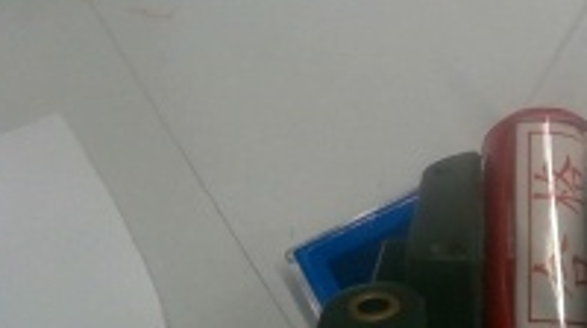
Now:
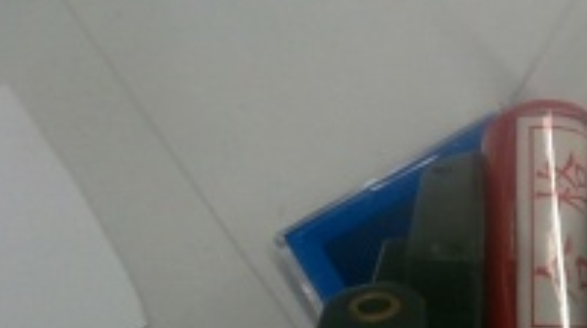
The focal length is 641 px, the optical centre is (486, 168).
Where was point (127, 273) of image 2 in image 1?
[151, 281]
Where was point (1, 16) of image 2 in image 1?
[59, 54]
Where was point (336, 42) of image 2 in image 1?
[350, 89]
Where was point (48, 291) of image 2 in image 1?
[80, 293]
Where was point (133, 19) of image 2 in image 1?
[173, 61]
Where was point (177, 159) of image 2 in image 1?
[203, 184]
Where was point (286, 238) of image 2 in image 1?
[294, 255]
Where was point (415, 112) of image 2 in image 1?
[416, 153]
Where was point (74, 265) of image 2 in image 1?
[106, 271]
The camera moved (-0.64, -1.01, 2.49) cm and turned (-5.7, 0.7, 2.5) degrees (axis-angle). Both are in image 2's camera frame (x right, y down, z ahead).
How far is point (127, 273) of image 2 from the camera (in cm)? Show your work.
In image 1: (151, 281)
Lens distortion: small
With the camera's turn undone = (151, 281) rotated by (5.7, -0.7, -2.5) degrees = (149, 231)
Disparity in y = 231 - 273 = -42 px
Pixels from centre = 231 - 168 = 63 px
Depth = (focal length * move down - pixels from centre * move ahead) / disparity = (641 * (-1.01) - 63 * 2.49) / (-42) = (-647.41 - 156.87) / (-42) = -804.28 / (-42) = 19.1 cm
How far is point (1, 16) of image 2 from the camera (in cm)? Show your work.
In image 1: (59, 54)
Lens distortion: small
With the camera's turn undone = (59, 54) rotated by (5.7, -0.7, -2.5) degrees = (32, 5)
Disparity in x = 32 - 1 = 31 px
Pixels from centre = 32 - 486 = -454 px
Depth = (focal length * move right - pixels from centre * move ahead) / disparity = (641 * (-0.64) - (-454) * 2.49) / 31 = (-410.24 - (-1130.46)) / 31 = 720.22 / 31 = 23.2 cm
